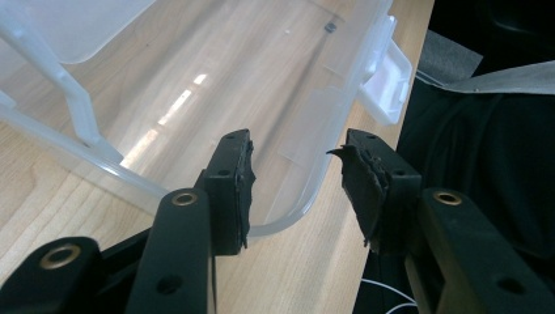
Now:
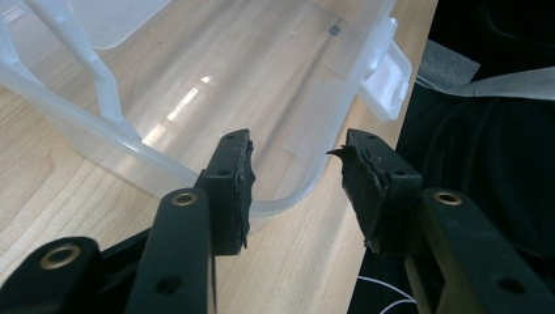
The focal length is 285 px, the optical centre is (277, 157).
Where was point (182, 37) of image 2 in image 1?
[171, 38]
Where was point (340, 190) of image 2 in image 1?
[340, 193]
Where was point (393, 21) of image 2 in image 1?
[391, 19]
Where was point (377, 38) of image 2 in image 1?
[376, 38]
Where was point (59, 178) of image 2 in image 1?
[42, 194]
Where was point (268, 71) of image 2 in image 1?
[262, 72]
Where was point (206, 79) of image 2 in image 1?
[198, 80]
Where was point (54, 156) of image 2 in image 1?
[36, 170]
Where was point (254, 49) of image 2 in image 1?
[247, 49]
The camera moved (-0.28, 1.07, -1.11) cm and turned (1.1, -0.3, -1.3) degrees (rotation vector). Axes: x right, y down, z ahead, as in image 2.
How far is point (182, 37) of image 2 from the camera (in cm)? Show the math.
In image 1: (171, 38)
Lens distortion: small
Without the rotation = (171, 38) rotated by (-1.1, 0.3, 1.3) degrees = (176, 42)
Parallax in x = 176 - 182 = -6 px, too small to triangulate
Depth ≈ 29.2 cm
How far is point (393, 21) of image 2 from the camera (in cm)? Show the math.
In image 1: (391, 19)
Lens distortion: small
Without the rotation = (391, 19) rotated by (-1.1, 0.3, 1.3) degrees = (395, 28)
Parallax in y = 28 - 21 = 7 px, too small to triangulate
Depth ≈ 21.6 cm
